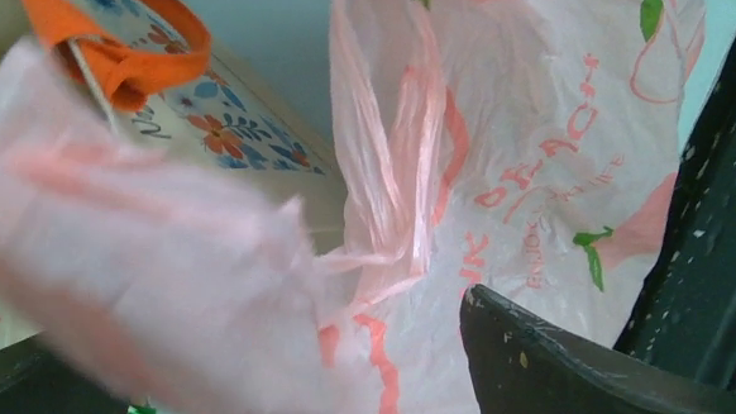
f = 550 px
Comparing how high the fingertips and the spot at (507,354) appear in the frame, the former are higher.
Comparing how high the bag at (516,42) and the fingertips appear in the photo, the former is higher.
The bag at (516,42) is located 11.2 cm from the end effector's fingertips.
